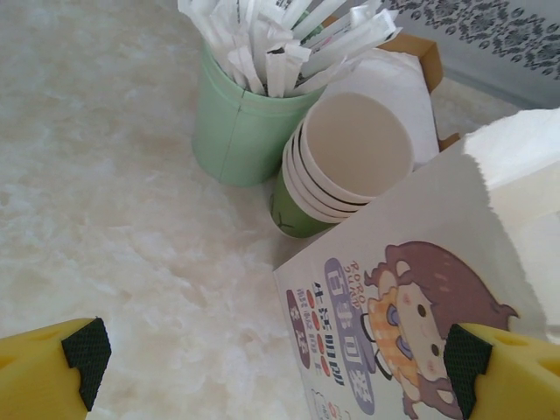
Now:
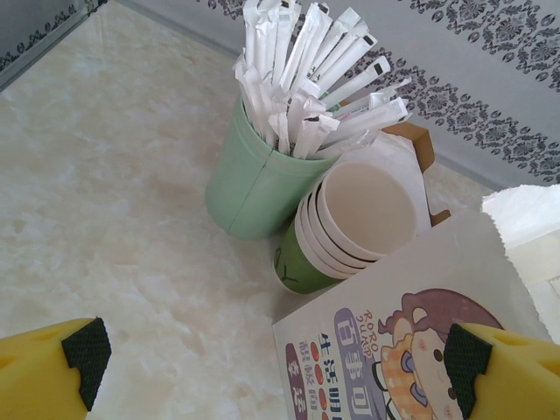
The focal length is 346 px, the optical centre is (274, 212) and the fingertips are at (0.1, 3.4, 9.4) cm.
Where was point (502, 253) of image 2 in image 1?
[486, 203]
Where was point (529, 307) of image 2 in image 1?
[515, 265]
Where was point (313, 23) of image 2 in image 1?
out of view
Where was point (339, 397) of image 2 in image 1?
[333, 344]
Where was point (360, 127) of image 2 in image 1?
[341, 52]
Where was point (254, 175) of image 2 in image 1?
[231, 120]
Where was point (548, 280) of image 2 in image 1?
[555, 213]
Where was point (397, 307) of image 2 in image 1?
[381, 259]
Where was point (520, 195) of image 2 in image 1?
[519, 124]
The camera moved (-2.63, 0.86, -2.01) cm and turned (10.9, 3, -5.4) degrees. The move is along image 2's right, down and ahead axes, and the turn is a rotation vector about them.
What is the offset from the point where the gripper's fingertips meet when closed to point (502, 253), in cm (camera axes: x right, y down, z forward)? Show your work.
Match in image 1: (486, 203)
Lens distortion: small
With the camera's turn undone = (486, 203) rotated by (-10.9, -3, 5.4) degrees = (462, 288)
Disparity in x = 462 - 502 = -40 px
Pixels from centre = 462 - 274 = 188 px
Depth = (focal length × move right - pixels from centre × move ahead) / disparity = (346 × (-2.63) - 188 × (-2.01)) / (-40) = (-909.98 - (-377.88)) / (-40) = -532.1 / (-40) = 13.3 cm
Right of the camera = (x - centre x) × depth / focal length = (502 - 274) × 13.3 / 346 = 8.8 cm
Down from the camera = (y - centre y) × depth / focal length = (253 - 212) × 13.3 / 346 = 1.6 cm
From the fingertips = (right, down, depth) - fingertips = (8.8, 1.6, 13.3) - (0.1, 3.4, 9.4) = (8.7, -1.8, 3.9) cm
Would the fingertips close on that exact spot? no
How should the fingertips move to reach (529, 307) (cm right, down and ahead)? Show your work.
Match in image 1: (515, 265)
Lens distortion: small
With the camera's turn undone = (515, 265) rotated by (-10.9, -3, 5.4) degrees = (492, 355)
Disparity in y = 355 - 307 = 48 px
Pixels from centre = 355 - 212 = 143 px
Depth = (focal length × move down - pixels from centre × move ahead) / disparity = (346 × 0.86 - 143 × (-2.01)) / 48 = (297.56 - (-287.43)) / 48 = 584.99 / 48 = 12.2 cm
Right of the camera ≈ 9.2 cm
Down from the camera ≈ 3.4 cm
From the fingertips = (right, down, depth) - fingertips = (9.2, 3.4, 12.2) - (0.1, 3.4, 9.4) = (9.1, 0.0, 2.8) cm
Would the fingertips close on that exact spot? no
